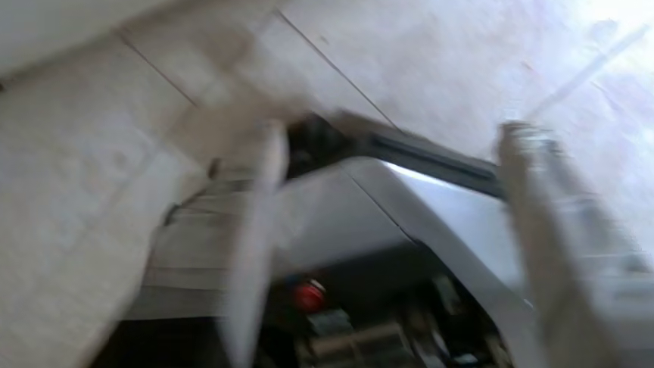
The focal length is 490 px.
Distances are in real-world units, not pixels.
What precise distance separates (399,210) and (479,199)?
0.233ft

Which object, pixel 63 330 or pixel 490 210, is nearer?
pixel 490 210

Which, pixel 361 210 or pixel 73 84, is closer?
pixel 361 210

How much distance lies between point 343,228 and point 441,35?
299mm

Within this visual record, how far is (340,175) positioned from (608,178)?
0.426m

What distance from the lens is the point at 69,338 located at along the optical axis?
977 millimetres

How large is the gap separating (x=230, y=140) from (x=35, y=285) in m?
0.504

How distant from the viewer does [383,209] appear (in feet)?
1.414

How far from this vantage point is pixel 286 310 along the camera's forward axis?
52.1 centimetres

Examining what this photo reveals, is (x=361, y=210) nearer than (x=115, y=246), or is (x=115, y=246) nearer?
(x=361, y=210)

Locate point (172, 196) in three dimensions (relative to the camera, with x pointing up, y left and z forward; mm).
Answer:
(-19, 239, 775)

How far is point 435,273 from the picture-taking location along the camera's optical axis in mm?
462

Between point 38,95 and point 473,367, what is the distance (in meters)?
0.700

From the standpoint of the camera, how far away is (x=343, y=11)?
604 millimetres

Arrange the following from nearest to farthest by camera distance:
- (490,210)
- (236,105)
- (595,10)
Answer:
(490,210), (595,10), (236,105)

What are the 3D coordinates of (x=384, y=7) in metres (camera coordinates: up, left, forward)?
(0.221, -0.073, 0.594)

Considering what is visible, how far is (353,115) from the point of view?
660 mm

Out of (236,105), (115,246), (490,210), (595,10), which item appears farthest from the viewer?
(115,246)

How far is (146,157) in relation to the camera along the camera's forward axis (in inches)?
29.48

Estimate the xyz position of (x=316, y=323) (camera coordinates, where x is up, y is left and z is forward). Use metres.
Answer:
(-0.148, 0.010, 0.524)

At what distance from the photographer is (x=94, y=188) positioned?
2.595 feet

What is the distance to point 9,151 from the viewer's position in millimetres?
783

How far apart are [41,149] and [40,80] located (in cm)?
11.6
